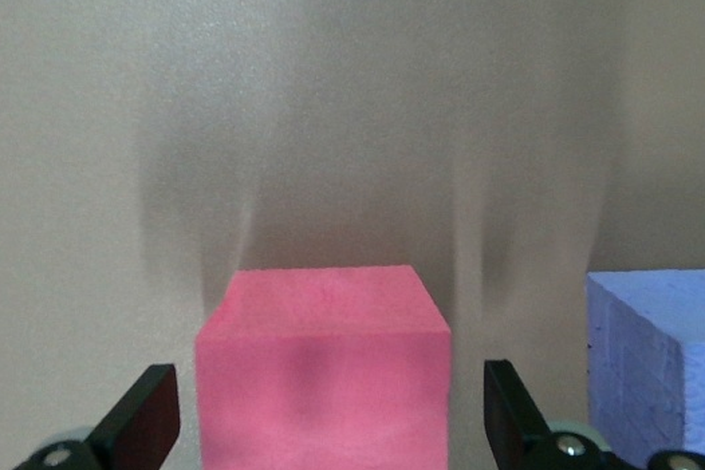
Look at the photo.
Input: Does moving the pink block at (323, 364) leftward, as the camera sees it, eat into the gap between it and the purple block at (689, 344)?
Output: No
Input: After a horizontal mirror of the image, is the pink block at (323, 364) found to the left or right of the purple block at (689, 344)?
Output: Right
